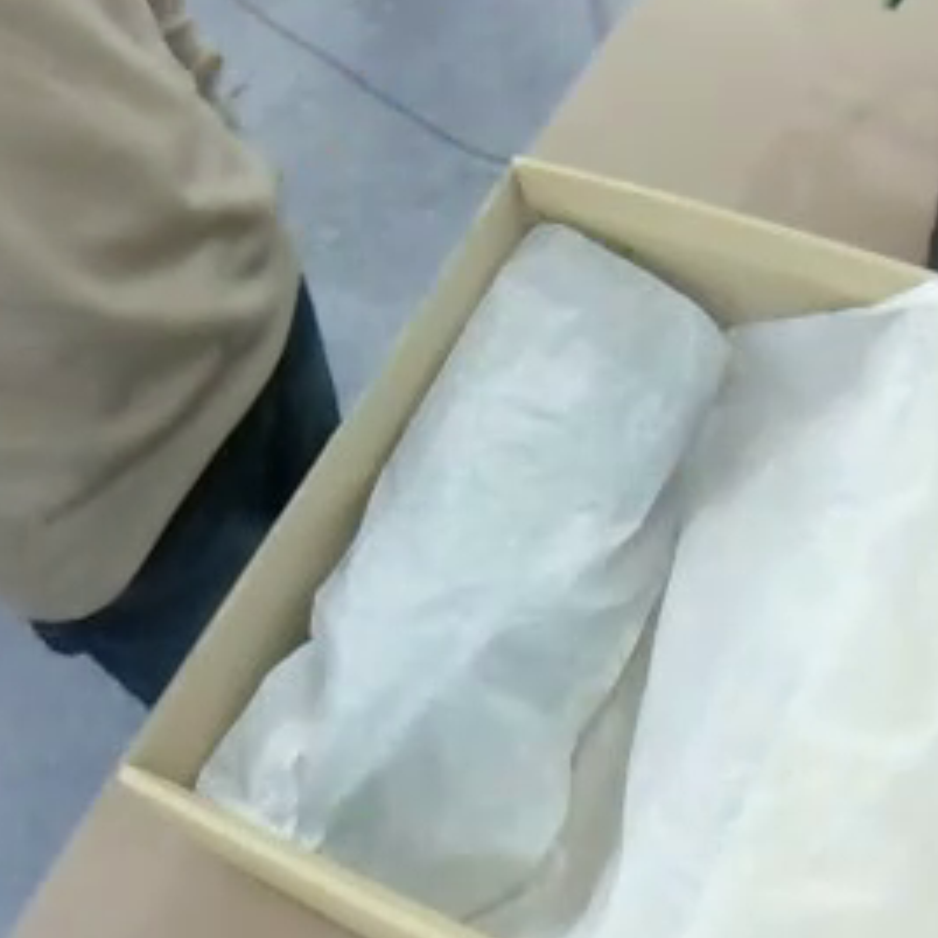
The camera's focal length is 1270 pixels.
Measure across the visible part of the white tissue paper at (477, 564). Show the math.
Actual size ~ 12.6 cm
Endpoints: (371, 501), (629, 655)
Size in pixels = sqrt((629 - 371)**2 + (655 - 501)**2) = 300 px
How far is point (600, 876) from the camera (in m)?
0.533
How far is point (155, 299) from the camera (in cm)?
65.4
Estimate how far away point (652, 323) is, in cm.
52.5
